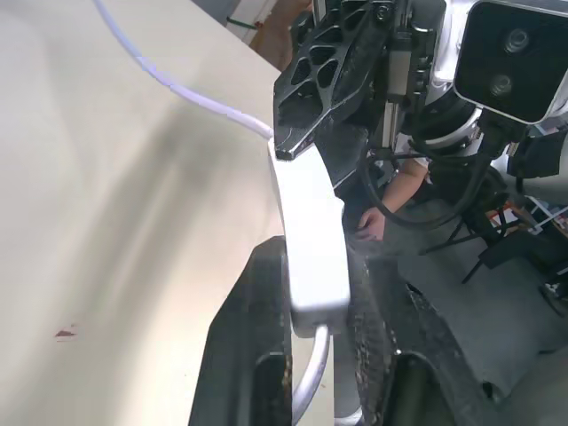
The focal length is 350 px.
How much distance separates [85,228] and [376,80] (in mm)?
173

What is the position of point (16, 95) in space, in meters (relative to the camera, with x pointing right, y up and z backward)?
(-0.173, 0.077, -0.223)

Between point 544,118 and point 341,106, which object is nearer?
point 341,106

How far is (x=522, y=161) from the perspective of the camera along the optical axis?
0.286 meters

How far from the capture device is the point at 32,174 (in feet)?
0.650

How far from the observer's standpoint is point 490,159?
0.177 m

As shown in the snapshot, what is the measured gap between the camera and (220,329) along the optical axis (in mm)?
64

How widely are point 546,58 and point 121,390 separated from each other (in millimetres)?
222

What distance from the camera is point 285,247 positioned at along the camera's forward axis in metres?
0.084

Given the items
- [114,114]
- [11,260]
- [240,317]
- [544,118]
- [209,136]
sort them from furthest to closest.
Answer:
1. [209,136]
2. [114,114]
3. [11,260]
4. [544,118]
5. [240,317]

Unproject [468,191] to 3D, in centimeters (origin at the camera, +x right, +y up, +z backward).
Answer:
(11.0, 1.4, -20.8)

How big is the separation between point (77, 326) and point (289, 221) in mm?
137

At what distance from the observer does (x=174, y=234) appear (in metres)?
0.235

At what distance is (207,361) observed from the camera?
61 millimetres

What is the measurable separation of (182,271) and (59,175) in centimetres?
9.3

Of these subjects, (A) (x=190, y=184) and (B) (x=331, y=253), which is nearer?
(B) (x=331, y=253)

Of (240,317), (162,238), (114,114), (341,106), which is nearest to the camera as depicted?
(240,317)

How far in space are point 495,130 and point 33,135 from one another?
26.0 cm

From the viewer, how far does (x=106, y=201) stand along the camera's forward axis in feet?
0.716

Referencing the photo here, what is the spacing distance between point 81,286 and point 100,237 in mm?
33

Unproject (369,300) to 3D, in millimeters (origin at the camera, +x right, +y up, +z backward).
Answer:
(17, -17, -69)

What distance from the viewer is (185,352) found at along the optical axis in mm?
190

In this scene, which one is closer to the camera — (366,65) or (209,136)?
(366,65)
